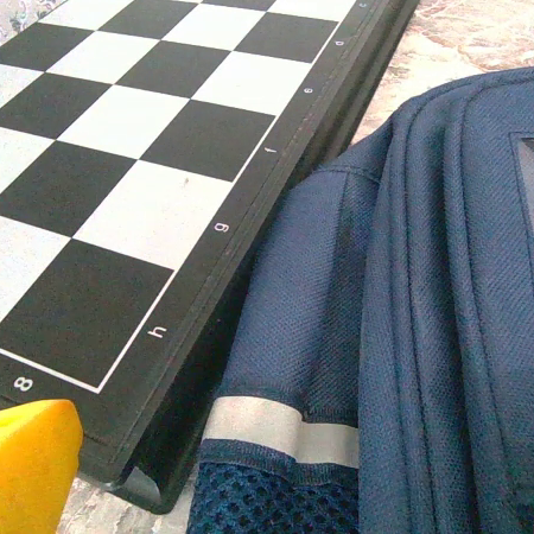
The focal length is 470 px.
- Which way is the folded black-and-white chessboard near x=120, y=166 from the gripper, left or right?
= left
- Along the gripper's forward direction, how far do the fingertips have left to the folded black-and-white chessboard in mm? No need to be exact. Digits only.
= 99
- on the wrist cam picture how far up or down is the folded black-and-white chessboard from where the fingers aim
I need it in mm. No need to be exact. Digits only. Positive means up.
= +25
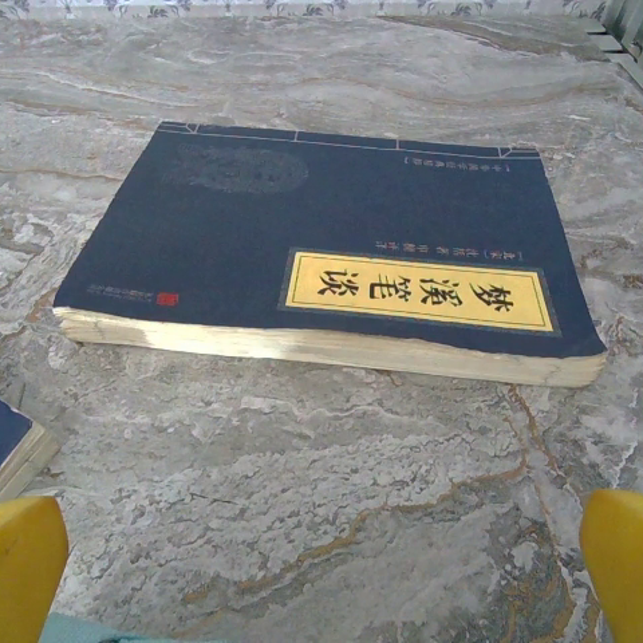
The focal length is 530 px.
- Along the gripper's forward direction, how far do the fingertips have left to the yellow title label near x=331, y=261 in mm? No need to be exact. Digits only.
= 119
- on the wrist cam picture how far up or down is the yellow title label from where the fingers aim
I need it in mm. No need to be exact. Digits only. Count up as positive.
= +8
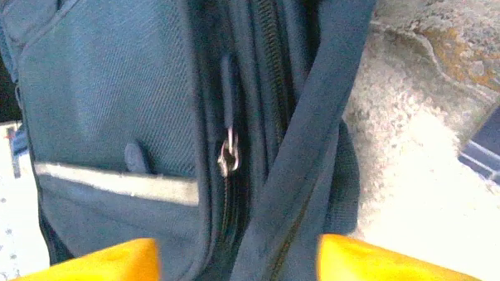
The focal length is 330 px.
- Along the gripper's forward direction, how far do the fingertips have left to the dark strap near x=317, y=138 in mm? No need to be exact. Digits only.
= 25
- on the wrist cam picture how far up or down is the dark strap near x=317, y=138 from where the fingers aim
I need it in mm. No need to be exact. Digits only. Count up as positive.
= +24
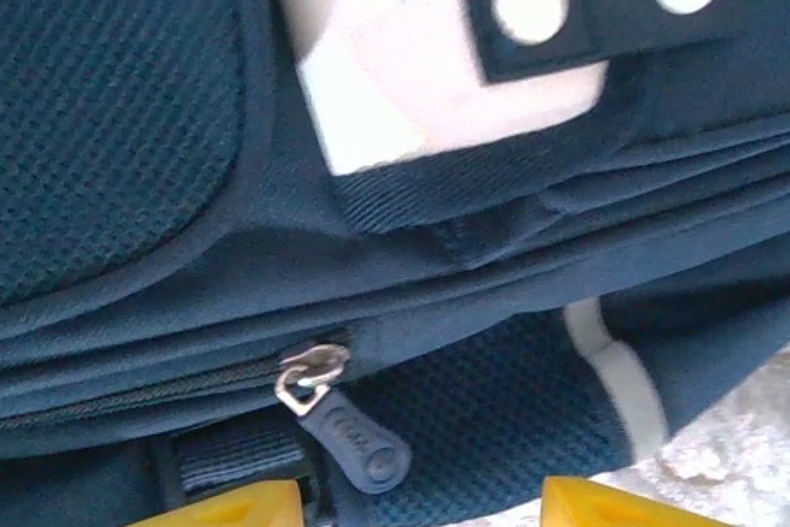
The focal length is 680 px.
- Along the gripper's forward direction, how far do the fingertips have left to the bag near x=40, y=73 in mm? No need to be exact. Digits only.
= 34
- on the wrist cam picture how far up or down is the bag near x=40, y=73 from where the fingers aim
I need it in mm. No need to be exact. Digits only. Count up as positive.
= +54
